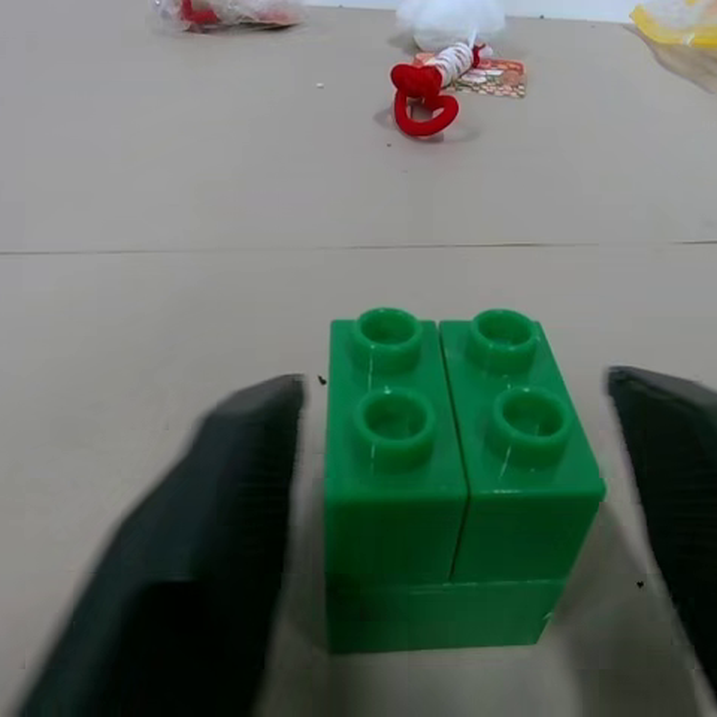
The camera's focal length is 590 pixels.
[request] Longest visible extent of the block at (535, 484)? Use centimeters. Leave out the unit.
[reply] 3.9
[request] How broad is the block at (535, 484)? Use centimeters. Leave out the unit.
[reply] 1.7
